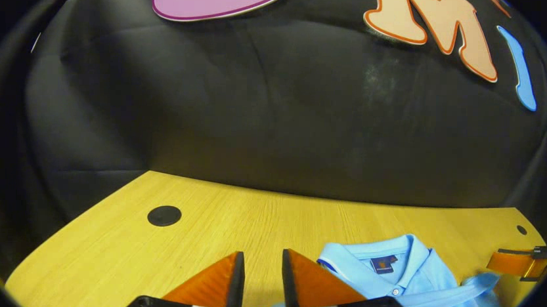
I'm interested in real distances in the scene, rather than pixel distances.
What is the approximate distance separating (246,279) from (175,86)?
13.55 inches

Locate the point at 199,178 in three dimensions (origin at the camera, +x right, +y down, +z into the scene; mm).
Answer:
(-140, 52, 379)

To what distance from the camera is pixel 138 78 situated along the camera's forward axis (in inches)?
12.43

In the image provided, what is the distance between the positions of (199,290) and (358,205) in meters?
0.310

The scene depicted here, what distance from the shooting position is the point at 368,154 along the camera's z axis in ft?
1.023

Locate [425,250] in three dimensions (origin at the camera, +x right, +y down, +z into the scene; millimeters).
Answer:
(202, 137, 192)

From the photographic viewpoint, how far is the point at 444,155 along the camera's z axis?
0.281 meters

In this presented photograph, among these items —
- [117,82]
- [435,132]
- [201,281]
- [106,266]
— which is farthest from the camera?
[117,82]

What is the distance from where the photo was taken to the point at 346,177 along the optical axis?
331 mm

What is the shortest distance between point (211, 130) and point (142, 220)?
0.198 metres

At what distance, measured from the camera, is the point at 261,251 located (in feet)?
0.697

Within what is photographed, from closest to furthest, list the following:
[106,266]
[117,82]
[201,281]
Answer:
[201,281] → [106,266] → [117,82]

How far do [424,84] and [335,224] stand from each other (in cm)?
28.9

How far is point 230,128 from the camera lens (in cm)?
33.7

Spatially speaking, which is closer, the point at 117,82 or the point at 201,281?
the point at 201,281

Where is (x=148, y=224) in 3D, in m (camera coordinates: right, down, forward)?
(-0.170, 0.107, 0.233)

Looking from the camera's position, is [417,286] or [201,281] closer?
[201,281]

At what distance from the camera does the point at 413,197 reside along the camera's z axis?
318 mm

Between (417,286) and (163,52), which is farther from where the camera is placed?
(163,52)

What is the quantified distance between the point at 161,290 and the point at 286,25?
16.29 inches

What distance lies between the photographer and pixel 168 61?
304mm

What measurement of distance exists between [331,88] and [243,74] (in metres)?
0.136

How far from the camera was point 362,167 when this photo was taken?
32.1 cm
